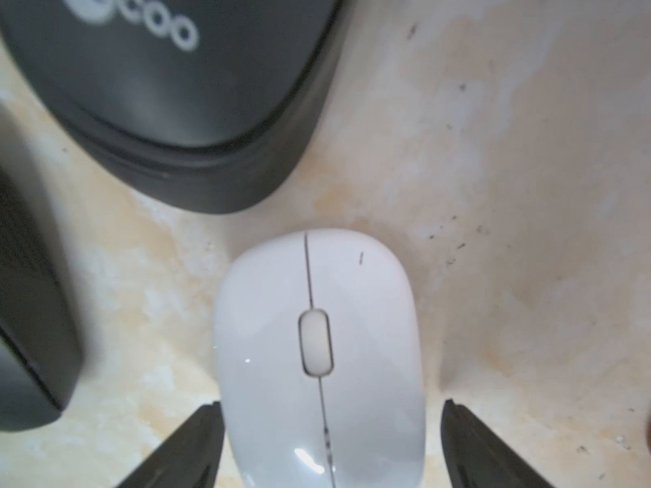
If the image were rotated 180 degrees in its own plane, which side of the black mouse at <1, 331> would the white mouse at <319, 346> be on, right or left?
left
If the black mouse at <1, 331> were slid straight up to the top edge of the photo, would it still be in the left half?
yes
